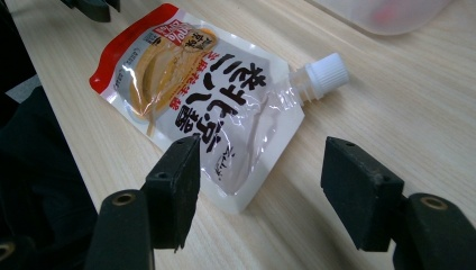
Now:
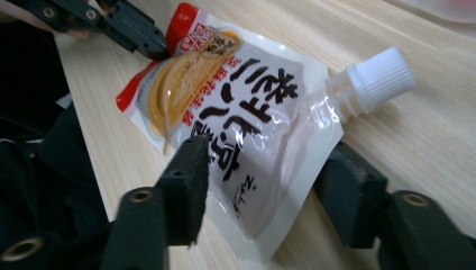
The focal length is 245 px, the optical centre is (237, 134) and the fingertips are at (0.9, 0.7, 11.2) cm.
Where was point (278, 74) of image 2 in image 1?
[250, 67]
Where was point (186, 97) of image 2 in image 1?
[175, 87]
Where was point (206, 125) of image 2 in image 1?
[191, 108]
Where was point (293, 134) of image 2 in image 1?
[263, 113]
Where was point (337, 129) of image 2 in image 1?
[298, 111]
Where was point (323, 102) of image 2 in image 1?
[288, 91]
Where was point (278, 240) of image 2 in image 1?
[252, 193]
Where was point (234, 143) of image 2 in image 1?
[216, 121]
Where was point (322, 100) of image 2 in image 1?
[287, 89]
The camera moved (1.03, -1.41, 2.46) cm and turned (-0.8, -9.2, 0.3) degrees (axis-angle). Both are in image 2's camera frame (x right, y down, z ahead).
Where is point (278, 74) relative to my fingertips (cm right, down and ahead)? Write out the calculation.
Same point in image 1: (250, 67)
Lens distortion: small, but the point shifts too little to triangulate reliably
Depth ≈ 11.7 cm
Right of the camera = (x − centre x) × depth ÷ focal length = (278 − 237) × 11.7 ÷ 245 = 2.0 cm
Down from the camera = (y − centre y) × depth ÷ focal length = (74 − 134) × 11.7 ÷ 245 = -2.9 cm
From the fingertips = (right, down, depth) − fingertips = (2.0, -2.9, 11.7) − (0.9, 0.7, 11.2) = (1.1, -3.6, 0.5) cm
Would the fingertips close on that exact spot? no
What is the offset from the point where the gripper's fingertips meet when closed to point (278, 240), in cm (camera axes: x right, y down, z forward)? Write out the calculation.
Same point in image 1: (252, 193)
Lens distortion: small
Corrected for the turn = (252, 193) rotated by (0.8, 9.2, -0.3) degrees = (292, 191)
Disparity in y = 191 − 240 = -49 px
Pixels from centre = 191 − 134 = 57 px
Depth = (focal length × move down − pixels from centre × move ahead) ÷ disparity = (245 × (-1.41) − 57 × 2.46) ÷ (-49) = (-345.45 − 140.22) ÷ (-49) = -485.67 ÷ (-49) = 9.9 cm
Right of the camera = (x − centre x) × depth ÷ focal length = (278 − 237) × 9.9 ÷ 245 = 1.7 cm
Down from the camera = (y − centre y) × depth ÷ focal length = (240 − 134) × 9.9 ÷ 245 = 4.3 cm
From the fingertips = (right, down, depth) − fingertips = (1.7, 4.3, 9.9) − (0.9, 0.7, 11.2) = (0.8, 3.6, -1.3) cm
Would the fingertips close on that exact spot? no
